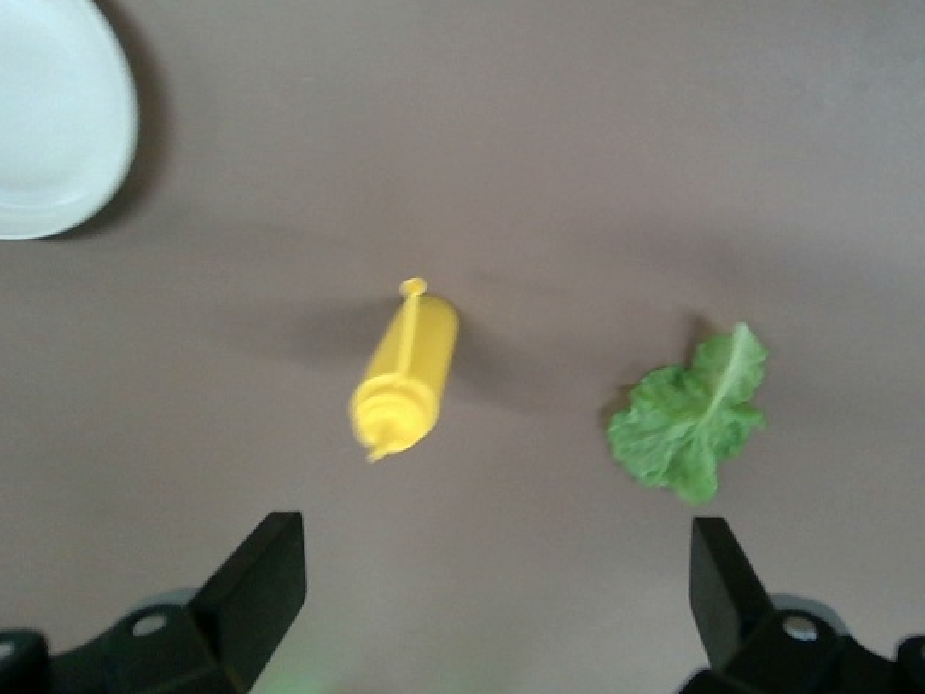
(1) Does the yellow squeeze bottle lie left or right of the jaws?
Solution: left
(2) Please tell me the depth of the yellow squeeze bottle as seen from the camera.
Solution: roughly 14.5 in
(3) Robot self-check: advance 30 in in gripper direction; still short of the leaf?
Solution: no
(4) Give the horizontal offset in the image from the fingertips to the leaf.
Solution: right 5.0 in
